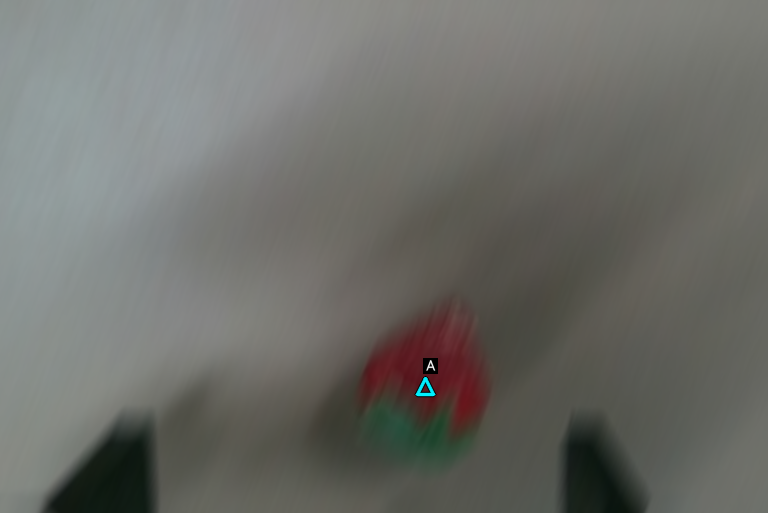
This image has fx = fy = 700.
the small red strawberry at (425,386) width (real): 3.3 cm
